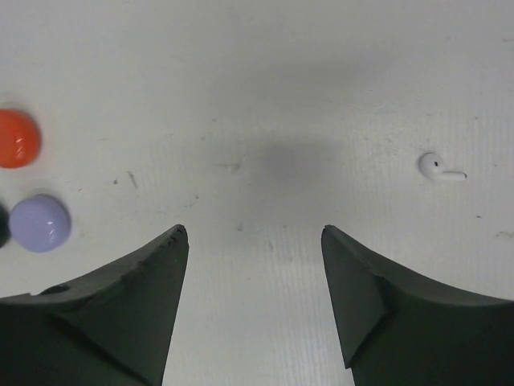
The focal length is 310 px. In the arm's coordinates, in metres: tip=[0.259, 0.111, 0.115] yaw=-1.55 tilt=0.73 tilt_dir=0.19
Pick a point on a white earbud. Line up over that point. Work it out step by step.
White earbud: at (432, 168)
Going straight down, the gripper lands at: (275, 197)
Error right in the image: about 0.114 m
Error up in the image: about 0.025 m
Image right, in the arm's axes = (cos(yaw), sin(yaw)) = (cos(-1.55), sin(-1.55)) = (0.021, -1.000)
Image up, in the arm's axes = (-sin(yaw), cos(yaw)) = (1.000, 0.021)
Move = error right * image right + error up * image up = 0.114 * (0.021, -1.000) + 0.025 * (1.000, 0.021) = (0.027, -0.113) m
Goal = tip + move = (0.259, 0.111) + (0.027, -0.113) = (0.286, -0.002) m
Distance to move = sqrt(0.027^2 + (-0.113)^2) = 0.116 m
Already lined up (within 0.02 m)? 0.116 >= 0.02, so no
